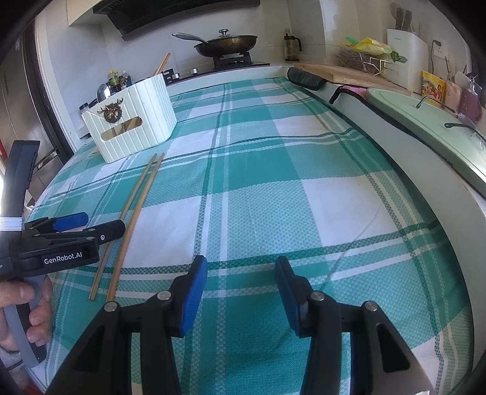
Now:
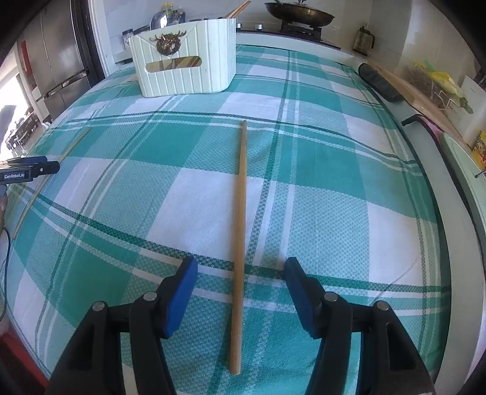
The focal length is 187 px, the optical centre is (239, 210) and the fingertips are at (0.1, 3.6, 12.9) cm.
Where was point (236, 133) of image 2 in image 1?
[178, 169]
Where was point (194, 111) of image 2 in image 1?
[145, 163]
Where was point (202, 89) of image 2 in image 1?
[150, 143]
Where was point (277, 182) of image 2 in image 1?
[212, 194]
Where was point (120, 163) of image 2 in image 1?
[95, 219]
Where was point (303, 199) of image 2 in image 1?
[236, 200]
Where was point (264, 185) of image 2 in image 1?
[201, 200]
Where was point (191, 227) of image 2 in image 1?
[150, 249]
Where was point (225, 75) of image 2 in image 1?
[165, 126]
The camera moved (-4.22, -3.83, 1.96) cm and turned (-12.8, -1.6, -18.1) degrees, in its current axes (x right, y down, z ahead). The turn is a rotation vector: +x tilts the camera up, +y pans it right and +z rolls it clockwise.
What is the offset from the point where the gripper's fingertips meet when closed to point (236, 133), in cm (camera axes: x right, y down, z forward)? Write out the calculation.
In image 1: (178, 169)
Lens distortion: too large to triangulate
Estimated depth: about 19.2 cm
Right of the camera: about -0.4 cm
Down from the camera: about -8.4 cm
Offset = (right, down, depth) - fingertips = (-0.4, -8.4, 19.2) - (0.1, 3.6, 12.9) = (-0.5, -12.0, 6.3) cm
Between the fingers? no
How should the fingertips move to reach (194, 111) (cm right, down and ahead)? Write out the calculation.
In image 1: (145, 163)
Lens distortion: too large to triangulate
Estimated depth: about 21.9 cm
Right of the camera: about -6.1 cm
Down from the camera: about -13.1 cm
Offset = (right, down, depth) - fingertips = (-6.1, -13.1, 21.9) - (0.1, 3.6, 12.9) = (-6.2, -16.7, 9.0) cm
Between the fingers? no
